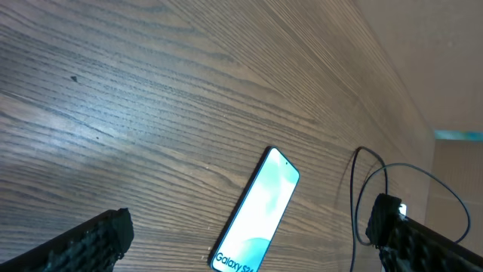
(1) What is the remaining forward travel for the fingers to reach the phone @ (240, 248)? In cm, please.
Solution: 12.5cm
